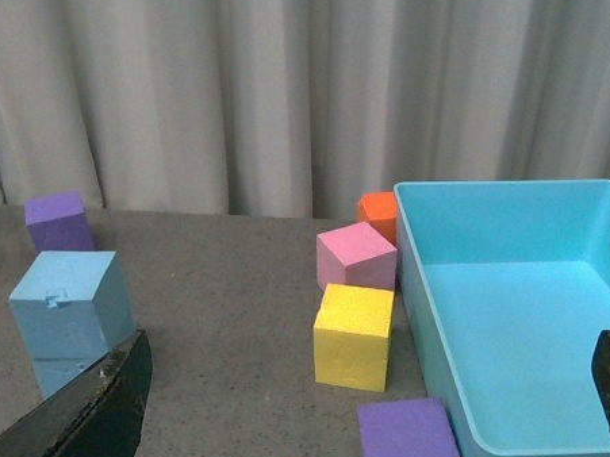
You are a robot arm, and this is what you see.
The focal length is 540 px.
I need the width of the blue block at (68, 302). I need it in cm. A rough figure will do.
9 centimetres
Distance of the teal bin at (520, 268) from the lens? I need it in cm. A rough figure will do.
59 centimetres
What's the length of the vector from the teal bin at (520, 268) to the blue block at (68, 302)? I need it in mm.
455 millimetres
